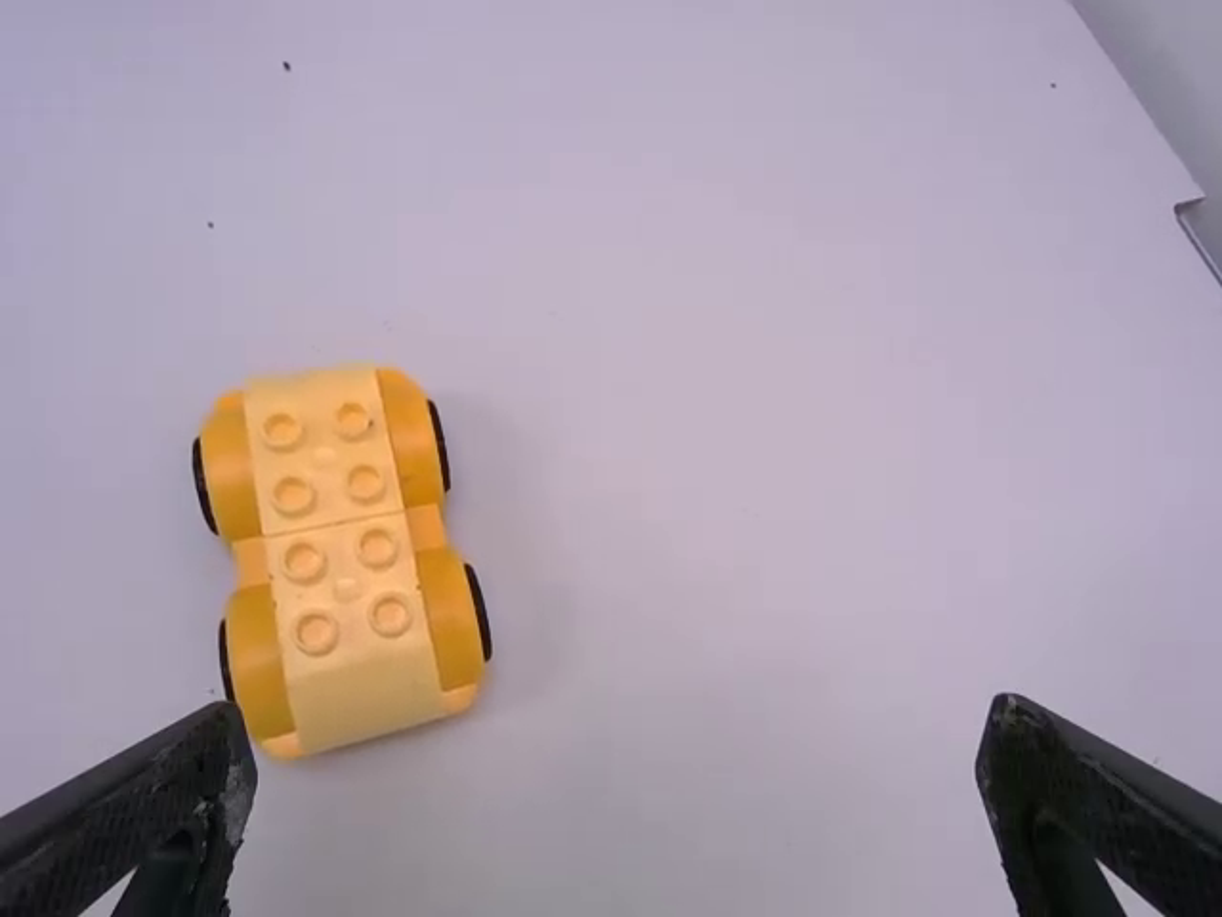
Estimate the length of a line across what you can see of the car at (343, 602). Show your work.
Actual size ≈ 8.7 cm
Endpoints: (288, 377), (376, 735)
Apparent size = √((376 − 288)² + (735 − 377)²) = 369 px
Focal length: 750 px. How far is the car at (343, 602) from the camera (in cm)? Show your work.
Distance = focal length × actual size ÷ apparent size = 750 × 8.7 ÷ 369 = 17.7 cm
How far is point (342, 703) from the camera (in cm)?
16.4
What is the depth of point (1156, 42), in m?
0.389
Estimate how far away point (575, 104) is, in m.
0.284
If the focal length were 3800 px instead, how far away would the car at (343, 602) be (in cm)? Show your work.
Distance = focal length × actual size ÷ apparent size = 3800 × 8.7 ÷ 369 = 89.6 cm
